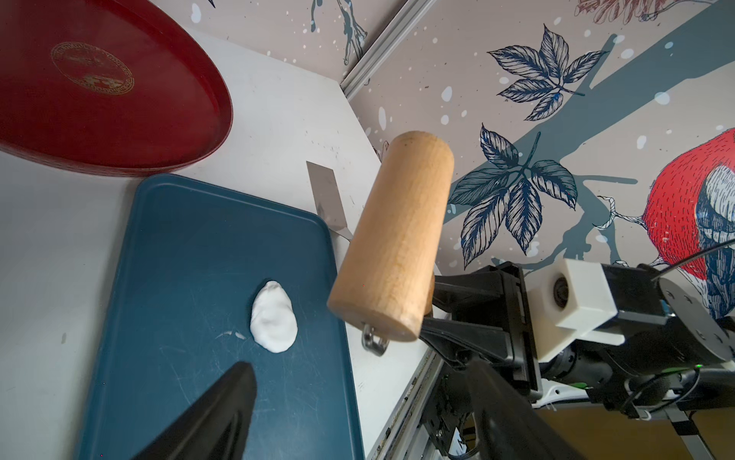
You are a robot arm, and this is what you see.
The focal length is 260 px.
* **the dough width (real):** 2 in
